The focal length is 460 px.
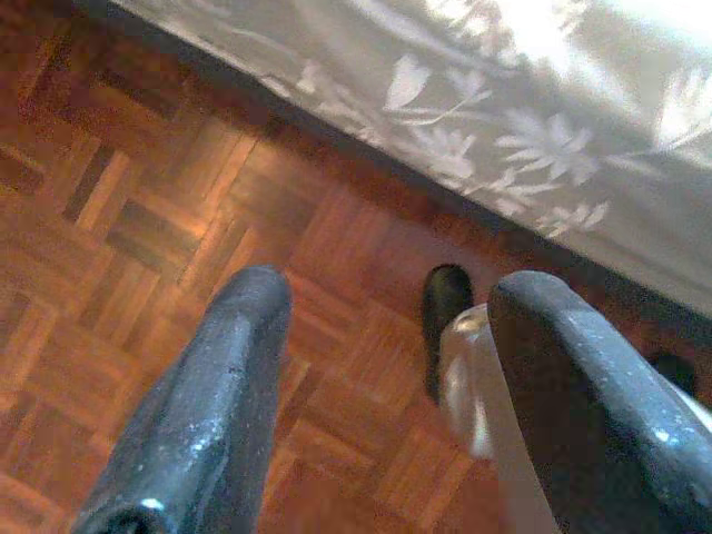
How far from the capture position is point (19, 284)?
74.0cm

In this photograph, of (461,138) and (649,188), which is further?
(461,138)

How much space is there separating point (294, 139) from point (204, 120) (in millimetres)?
148

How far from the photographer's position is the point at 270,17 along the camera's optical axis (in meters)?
0.318

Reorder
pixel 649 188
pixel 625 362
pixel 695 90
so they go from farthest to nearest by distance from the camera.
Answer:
1. pixel 649 188
2. pixel 695 90
3. pixel 625 362

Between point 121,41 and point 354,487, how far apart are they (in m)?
0.803

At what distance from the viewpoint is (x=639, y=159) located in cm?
26.9

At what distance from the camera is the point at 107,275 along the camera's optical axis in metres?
0.722

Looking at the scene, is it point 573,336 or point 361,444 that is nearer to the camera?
point 573,336

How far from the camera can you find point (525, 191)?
370 millimetres

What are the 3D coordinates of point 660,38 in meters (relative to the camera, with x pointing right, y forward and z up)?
(0.162, 0.232, 0.121)

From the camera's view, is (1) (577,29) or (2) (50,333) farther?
(2) (50,333)

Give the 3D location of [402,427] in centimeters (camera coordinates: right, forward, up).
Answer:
(7.3, 68.6, -24.6)

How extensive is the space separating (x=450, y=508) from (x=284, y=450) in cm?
27.3

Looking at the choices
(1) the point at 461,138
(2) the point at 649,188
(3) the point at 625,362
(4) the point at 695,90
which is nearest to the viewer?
(3) the point at 625,362

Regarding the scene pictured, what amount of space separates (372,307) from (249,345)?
623mm

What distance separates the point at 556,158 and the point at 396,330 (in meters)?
0.418

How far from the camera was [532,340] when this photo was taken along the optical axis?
0.084m

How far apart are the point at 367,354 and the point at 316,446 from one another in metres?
0.168

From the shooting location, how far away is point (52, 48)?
0.730 m

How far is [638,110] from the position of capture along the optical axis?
25.0 cm

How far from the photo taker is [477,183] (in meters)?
0.398

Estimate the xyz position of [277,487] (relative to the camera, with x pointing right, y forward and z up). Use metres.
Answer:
(-0.122, 0.707, -0.349)
